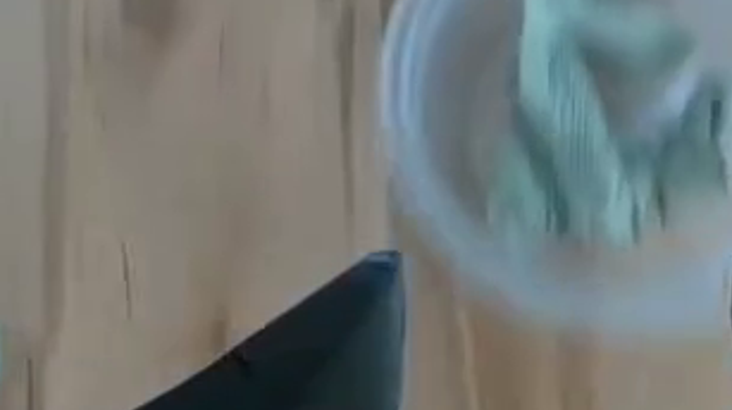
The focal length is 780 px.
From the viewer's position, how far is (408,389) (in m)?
0.210

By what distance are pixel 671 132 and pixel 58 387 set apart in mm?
179

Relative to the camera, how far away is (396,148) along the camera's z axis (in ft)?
0.552

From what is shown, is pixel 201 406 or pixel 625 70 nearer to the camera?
pixel 201 406

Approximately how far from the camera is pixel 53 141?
23.2 cm

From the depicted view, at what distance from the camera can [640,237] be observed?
0.206 meters

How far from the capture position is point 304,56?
225 millimetres

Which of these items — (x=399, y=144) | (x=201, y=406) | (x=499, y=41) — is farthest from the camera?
(x=499, y=41)

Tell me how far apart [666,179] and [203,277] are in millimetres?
130

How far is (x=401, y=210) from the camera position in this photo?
8.52 inches

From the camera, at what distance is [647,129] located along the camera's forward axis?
20.8cm

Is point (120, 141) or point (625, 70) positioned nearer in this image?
point (625, 70)

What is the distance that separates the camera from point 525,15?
0.192 meters

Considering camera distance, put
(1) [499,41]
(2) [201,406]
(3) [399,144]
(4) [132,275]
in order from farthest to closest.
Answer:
(4) [132,275] → (1) [499,41] → (3) [399,144] → (2) [201,406]

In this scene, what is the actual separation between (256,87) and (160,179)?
0.120 feet

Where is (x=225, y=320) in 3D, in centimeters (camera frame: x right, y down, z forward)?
(-3.6, 3.0, 21.9)

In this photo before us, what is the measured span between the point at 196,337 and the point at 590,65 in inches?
5.06

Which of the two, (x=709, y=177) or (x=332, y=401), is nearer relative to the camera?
(x=332, y=401)

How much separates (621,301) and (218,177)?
0.116 m

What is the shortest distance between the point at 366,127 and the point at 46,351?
103 millimetres

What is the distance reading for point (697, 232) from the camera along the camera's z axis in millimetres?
204

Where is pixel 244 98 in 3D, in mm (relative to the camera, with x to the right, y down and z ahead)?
(-33, -30, 226)

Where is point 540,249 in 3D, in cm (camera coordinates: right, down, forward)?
(4.8, 1.2, 20.9)
